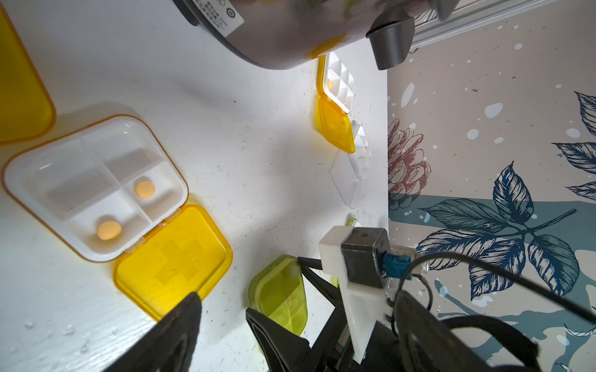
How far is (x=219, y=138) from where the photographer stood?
0.646ft

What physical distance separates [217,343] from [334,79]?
349 mm

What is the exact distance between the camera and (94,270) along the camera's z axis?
0.430ft

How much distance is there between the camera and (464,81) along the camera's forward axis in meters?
0.536

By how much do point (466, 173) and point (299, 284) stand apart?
0.533 metres

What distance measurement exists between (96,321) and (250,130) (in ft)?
0.592

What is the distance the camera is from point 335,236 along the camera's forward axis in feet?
0.521

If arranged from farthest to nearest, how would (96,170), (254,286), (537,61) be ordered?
(537,61) → (254,286) → (96,170)

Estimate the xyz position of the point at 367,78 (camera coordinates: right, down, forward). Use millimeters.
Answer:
(164, -224, 484)

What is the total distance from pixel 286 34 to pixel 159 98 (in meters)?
0.105

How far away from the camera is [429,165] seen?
597 mm

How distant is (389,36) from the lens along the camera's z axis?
0.495ft

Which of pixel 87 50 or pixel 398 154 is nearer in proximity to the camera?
pixel 87 50

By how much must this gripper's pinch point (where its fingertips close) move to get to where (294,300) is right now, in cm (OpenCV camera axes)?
(-0.3, 8.4, 15.7)

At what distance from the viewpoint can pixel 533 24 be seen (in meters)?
0.457

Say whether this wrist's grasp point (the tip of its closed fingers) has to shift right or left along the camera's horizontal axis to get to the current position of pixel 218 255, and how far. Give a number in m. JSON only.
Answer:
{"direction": "left", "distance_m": 0.073}

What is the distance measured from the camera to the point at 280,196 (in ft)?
0.860

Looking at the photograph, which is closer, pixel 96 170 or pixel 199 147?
pixel 96 170

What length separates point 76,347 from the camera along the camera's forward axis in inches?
4.94

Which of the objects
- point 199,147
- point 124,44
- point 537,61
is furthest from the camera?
point 537,61

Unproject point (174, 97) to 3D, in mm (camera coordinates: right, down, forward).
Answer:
(-97, -63, 166)

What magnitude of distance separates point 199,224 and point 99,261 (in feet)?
0.215

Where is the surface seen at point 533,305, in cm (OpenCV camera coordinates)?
(53.5, 26.3, 47.1)

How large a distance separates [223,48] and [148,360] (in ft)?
0.720

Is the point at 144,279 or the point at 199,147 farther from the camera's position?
the point at 199,147

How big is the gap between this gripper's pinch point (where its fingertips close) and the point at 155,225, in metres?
0.119

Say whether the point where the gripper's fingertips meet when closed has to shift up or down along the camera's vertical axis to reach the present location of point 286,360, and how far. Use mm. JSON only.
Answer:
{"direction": "down", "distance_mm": 74}
